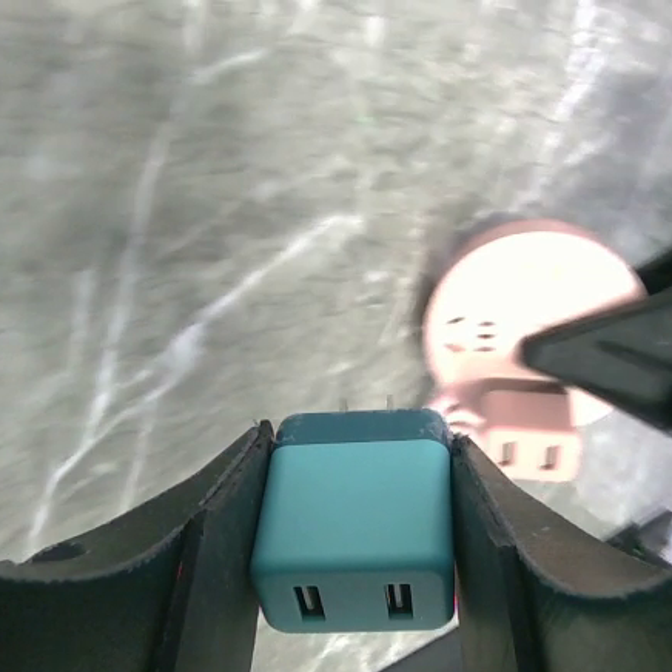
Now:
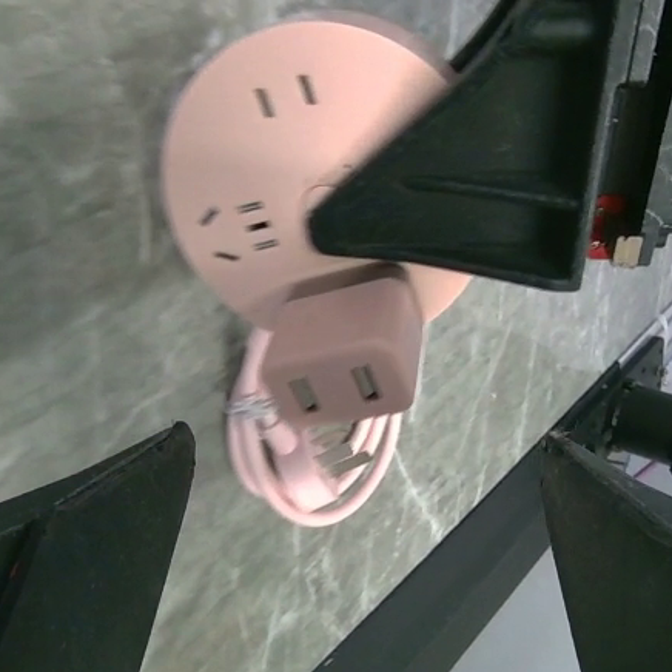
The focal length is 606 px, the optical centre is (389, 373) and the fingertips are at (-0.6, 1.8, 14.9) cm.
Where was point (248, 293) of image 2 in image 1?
[456, 376]
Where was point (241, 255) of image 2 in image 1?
[464, 350]
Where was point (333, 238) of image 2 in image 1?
[538, 358]
